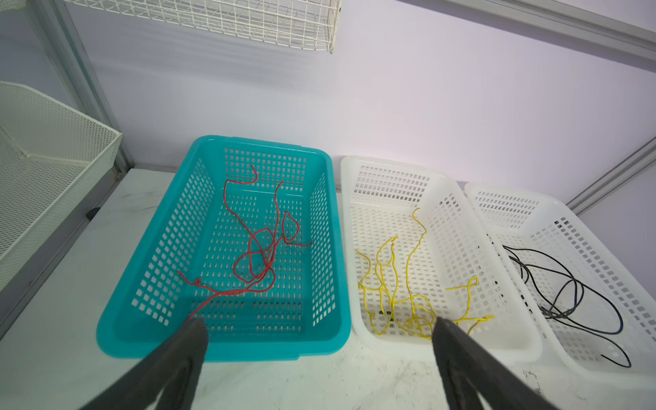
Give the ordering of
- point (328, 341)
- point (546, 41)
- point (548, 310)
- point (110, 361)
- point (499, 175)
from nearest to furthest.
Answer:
1. point (328, 341)
2. point (110, 361)
3. point (546, 41)
4. point (548, 310)
5. point (499, 175)

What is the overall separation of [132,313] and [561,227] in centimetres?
80.3

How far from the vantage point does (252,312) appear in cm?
35.3

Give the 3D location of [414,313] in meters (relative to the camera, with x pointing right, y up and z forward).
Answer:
(0.159, -0.179, 0.394)

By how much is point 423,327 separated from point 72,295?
0.531m

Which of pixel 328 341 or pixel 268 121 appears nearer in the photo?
pixel 328 341

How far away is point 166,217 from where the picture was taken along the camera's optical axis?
0.324 m

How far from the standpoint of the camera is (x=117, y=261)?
0.363m

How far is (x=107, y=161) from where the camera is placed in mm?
284

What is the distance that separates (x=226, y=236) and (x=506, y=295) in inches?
18.45

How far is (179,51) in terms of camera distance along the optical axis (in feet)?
1.262

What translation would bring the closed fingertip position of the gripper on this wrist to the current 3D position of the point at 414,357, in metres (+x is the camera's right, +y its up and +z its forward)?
(0.107, -0.117, 0.171)

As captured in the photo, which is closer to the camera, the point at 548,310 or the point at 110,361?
the point at 110,361

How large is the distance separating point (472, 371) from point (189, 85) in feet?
1.693

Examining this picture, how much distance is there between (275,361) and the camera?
1.055ft

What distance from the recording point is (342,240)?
0.347 m

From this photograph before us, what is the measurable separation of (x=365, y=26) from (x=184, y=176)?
1.193ft

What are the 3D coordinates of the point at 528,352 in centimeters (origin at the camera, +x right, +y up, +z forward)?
(26.1, -17.7, 29.1)

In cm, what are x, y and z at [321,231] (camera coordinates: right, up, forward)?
(-0.1, -4.8, 40.0)

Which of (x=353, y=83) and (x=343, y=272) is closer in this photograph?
(x=343, y=272)

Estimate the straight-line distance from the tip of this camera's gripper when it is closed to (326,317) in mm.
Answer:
234

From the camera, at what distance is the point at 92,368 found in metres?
0.282

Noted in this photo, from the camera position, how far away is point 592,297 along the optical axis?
45.0cm

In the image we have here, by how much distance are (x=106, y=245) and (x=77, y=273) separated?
48 millimetres

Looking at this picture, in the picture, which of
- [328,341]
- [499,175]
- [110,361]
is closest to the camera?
[328,341]

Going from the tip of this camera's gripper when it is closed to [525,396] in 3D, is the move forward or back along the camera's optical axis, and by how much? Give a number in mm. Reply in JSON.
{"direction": "back", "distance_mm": 35}

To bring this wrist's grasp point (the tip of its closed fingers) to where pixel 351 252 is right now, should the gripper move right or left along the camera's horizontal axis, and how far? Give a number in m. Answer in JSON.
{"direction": "right", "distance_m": 0.044}
